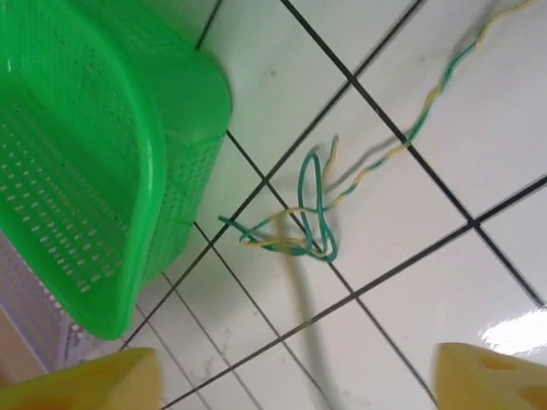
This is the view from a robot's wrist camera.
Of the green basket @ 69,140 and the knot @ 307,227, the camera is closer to the knot.
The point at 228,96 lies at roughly 28.9cm from the camera.
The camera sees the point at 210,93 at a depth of 27.2cm.
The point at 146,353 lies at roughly 8.6cm from the camera.
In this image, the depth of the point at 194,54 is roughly 28.2cm.
